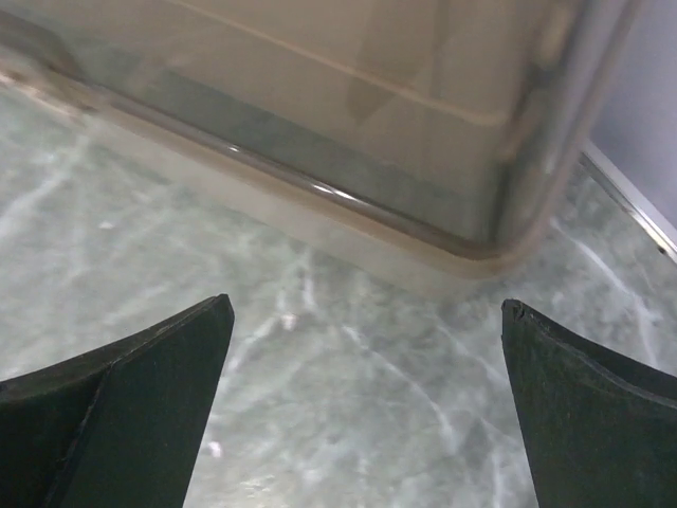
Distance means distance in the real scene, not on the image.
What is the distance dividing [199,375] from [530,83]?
11.4cm

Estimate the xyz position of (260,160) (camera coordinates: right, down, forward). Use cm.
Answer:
(-2.7, -3.3, 16.6)

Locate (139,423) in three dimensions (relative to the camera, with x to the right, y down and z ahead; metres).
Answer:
(-0.041, 0.035, 0.099)

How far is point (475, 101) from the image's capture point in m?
0.114

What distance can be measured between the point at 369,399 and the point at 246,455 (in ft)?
0.223

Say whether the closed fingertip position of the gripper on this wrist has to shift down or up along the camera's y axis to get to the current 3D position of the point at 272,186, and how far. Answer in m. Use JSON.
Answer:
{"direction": "up", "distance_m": 0.042}

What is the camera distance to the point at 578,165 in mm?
269

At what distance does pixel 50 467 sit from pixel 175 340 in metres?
0.043

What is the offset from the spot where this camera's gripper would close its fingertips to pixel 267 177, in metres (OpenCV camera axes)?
(-0.033, -0.045, 0.016)

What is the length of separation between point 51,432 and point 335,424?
0.587ft

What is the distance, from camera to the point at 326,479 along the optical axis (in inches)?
8.99

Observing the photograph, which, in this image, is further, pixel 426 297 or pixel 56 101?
pixel 426 297

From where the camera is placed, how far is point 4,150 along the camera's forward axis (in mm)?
333

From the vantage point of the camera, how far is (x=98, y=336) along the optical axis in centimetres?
27.4

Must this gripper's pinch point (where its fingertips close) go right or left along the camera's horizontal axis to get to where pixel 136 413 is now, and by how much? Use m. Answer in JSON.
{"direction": "left", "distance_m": 0.049}

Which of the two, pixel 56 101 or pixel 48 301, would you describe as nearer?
pixel 56 101

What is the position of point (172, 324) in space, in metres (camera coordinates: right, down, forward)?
(-0.041, 0.018, 0.120)

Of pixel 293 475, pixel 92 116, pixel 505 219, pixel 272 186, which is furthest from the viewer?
pixel 293 475

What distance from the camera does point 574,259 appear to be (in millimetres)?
249

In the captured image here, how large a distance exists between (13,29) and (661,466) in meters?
0.271

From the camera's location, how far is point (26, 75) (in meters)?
0.203

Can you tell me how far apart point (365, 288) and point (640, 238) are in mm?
161

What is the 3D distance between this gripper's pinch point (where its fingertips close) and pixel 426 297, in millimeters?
111

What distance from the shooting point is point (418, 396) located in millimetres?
236

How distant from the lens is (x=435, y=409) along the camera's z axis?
23.2 cm

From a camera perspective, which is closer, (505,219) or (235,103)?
(505,219)

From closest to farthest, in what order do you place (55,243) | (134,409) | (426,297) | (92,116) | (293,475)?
1. (134,409)
2. (92,116)
3. (293,475)
4. (426,297)
5. (55,243)
